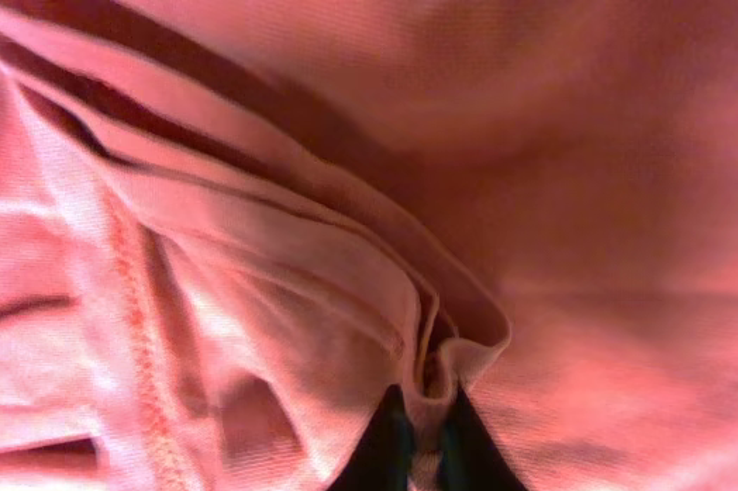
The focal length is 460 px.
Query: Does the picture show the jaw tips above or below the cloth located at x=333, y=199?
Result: Below
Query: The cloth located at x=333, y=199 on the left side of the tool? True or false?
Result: True
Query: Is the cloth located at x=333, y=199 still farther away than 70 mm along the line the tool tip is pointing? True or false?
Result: False
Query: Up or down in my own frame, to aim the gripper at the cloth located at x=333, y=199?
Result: Up
